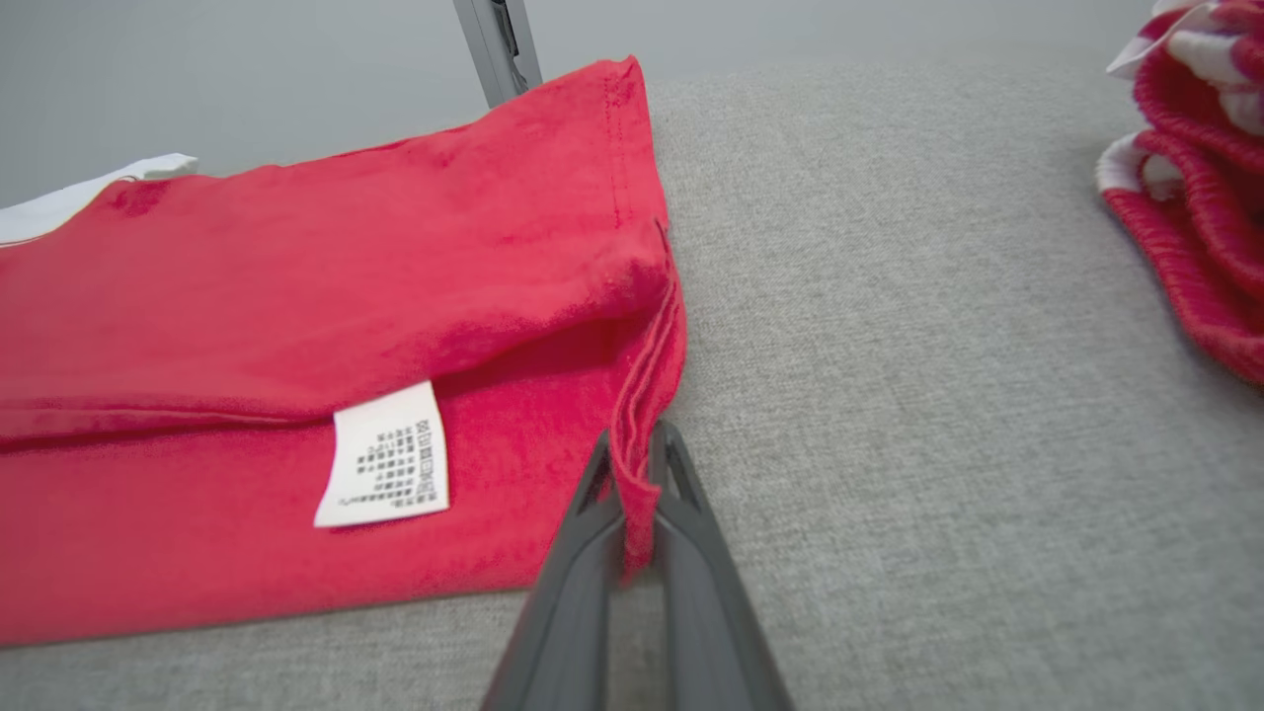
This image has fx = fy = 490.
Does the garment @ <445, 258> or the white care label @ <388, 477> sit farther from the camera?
garment
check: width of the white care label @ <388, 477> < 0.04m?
Yes.
